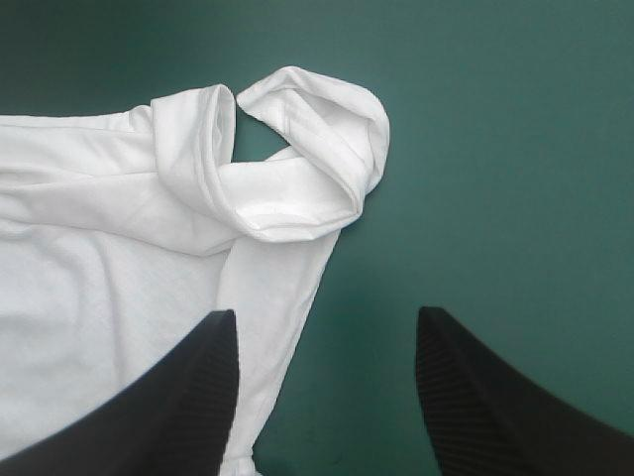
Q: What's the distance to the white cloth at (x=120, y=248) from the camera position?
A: 35.1 centimetres
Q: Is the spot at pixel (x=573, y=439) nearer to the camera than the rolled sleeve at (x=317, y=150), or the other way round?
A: the spot at pixel (x=573, y=439)
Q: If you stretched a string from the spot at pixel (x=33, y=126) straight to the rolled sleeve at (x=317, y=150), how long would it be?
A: 21.6 centimetres
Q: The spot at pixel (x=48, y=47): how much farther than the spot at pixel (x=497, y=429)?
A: 30.8 centimetres
